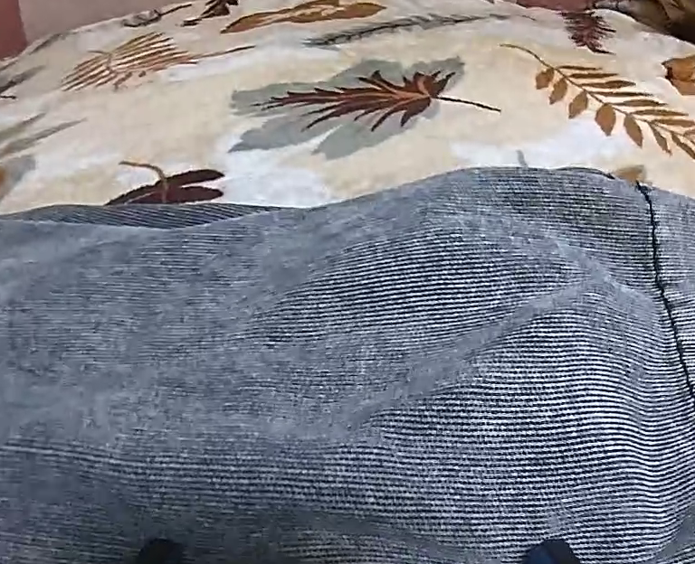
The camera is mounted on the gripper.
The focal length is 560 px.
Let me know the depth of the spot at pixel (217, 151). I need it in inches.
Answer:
10.6
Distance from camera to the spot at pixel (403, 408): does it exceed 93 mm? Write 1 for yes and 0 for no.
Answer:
1
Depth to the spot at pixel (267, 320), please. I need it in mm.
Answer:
144
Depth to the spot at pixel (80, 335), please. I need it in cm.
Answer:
14.4
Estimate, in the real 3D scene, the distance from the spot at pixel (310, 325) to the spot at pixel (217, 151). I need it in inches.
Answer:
6.3
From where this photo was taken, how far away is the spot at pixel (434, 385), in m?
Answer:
0.123
